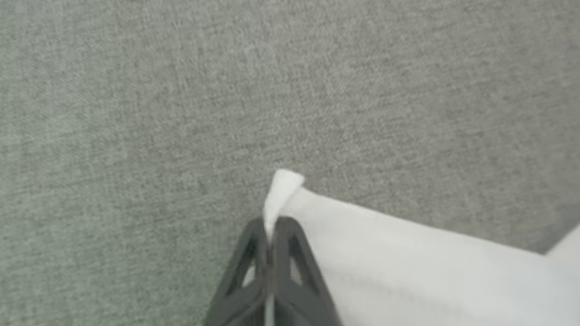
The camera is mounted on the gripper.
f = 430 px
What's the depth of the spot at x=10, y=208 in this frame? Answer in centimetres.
10.7 cm.
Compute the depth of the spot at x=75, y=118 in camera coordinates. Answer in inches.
4.6 in.
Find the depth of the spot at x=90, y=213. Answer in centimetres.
10.7 cm.
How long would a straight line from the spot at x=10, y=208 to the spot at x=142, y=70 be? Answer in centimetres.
5.2 cm.
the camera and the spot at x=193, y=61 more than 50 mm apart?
Yes.
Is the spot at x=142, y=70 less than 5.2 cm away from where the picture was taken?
No.
